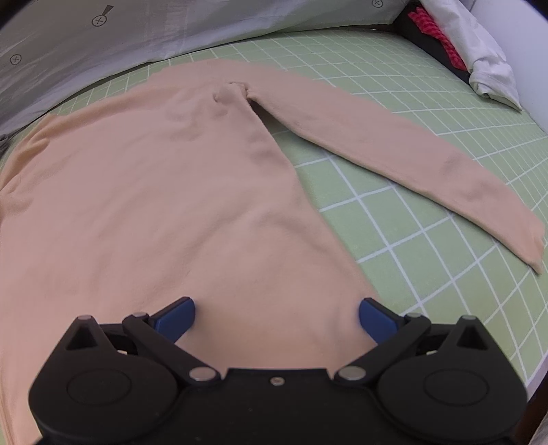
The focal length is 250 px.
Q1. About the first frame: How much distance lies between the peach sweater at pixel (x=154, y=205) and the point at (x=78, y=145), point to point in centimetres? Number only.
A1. 18.7

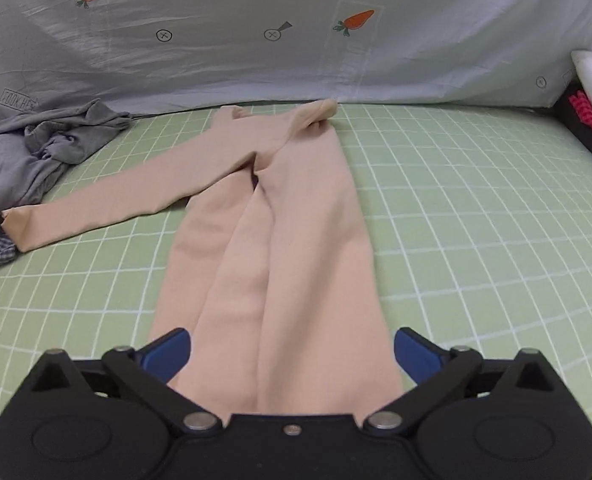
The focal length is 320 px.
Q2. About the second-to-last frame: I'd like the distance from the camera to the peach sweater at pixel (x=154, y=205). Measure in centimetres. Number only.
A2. 18.7

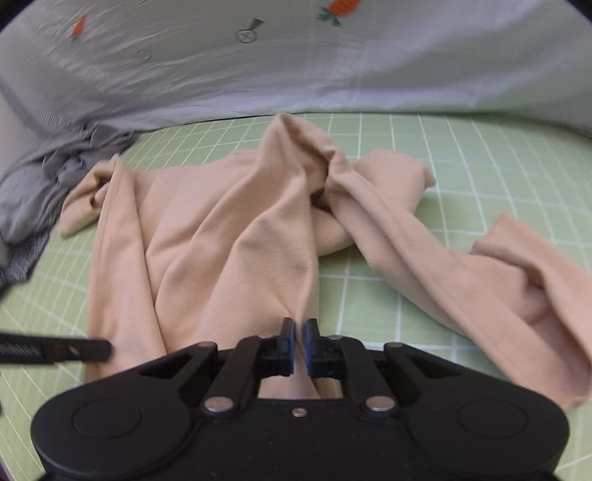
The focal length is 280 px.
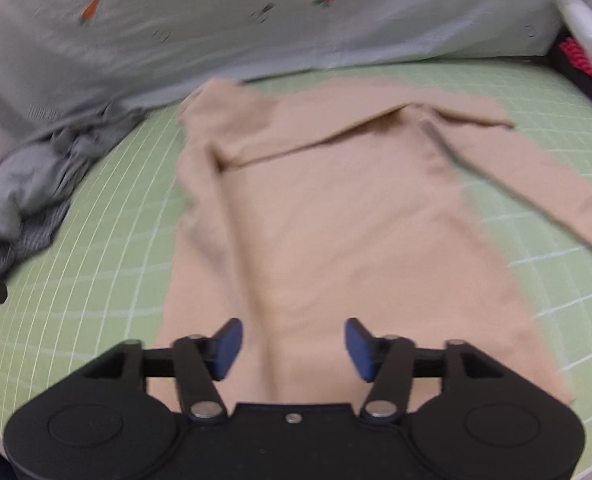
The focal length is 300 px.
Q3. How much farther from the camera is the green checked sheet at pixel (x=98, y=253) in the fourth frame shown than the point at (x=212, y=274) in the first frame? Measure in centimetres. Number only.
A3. 14.1

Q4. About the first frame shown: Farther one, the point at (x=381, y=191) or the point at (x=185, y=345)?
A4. point at (x=381, y=191)

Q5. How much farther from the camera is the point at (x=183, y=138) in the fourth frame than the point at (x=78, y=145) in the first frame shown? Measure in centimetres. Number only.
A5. 19.2

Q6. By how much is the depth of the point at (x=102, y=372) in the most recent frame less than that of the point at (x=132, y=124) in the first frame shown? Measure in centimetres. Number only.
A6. 17.6

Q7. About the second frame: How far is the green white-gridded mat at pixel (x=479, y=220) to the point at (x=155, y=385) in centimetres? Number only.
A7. 33.3

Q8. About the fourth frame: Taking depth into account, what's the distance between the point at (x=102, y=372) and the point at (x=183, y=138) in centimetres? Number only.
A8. 42.8

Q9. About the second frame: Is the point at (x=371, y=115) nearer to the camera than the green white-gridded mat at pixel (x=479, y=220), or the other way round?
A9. green white-gridded mat at pixel (x=479, y=220)

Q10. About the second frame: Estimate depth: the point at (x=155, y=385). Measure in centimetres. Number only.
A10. 6.5

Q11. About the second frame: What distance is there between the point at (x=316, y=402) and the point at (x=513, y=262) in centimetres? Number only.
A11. 23.0

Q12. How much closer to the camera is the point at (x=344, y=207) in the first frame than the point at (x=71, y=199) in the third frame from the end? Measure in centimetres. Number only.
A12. 17.5

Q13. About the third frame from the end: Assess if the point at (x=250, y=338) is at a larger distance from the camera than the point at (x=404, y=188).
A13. no

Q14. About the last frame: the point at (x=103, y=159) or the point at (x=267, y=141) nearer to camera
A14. point at (x=267, y=141)

